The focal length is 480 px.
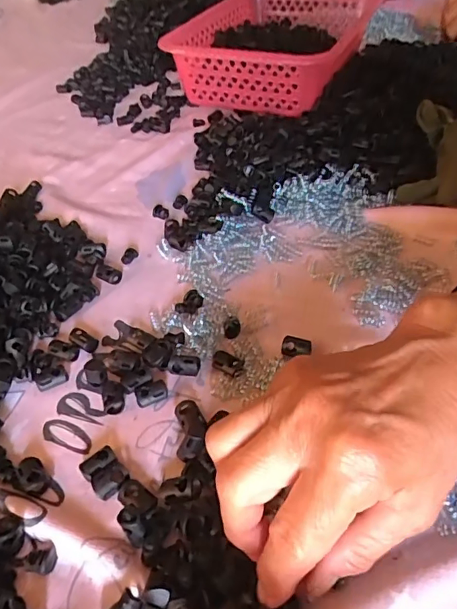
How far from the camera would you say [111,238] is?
430 mm

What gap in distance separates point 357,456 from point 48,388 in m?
0.214

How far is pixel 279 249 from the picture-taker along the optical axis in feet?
1.312

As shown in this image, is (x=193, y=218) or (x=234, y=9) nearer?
(x=193, y=218)

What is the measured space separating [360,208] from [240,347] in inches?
7.46

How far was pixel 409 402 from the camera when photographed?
0.647 ft

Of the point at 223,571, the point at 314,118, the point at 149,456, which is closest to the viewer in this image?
the point at 223,571

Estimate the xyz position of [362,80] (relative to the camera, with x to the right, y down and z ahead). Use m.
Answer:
(0.160, -0.268, 0.580)

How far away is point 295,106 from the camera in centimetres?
55.1

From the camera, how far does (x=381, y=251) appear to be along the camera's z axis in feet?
1.300

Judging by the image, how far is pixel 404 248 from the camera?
1.312ft

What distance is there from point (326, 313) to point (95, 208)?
0.812 feet

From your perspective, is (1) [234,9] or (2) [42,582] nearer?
(2) [42,582]

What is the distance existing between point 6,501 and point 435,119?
444 millimetres

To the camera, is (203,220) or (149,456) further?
(203,220)

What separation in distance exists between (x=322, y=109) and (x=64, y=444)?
431 mm

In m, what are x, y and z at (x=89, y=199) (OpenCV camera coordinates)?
(-0.138, -0.104, 0.482)

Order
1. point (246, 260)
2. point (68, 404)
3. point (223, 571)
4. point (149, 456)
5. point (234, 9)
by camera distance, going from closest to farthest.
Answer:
1. point (223, 571)
2. point (149, 456)
3. point (68, 404)
4. point (246, 260)
5. point (234, 9)

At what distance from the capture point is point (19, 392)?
0.314m

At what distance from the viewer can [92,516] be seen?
0.829 feet

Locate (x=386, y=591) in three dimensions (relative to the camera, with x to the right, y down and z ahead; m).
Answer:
(0.072, 0.131, 0.217)

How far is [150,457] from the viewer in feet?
0.904

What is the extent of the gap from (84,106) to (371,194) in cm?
39.6
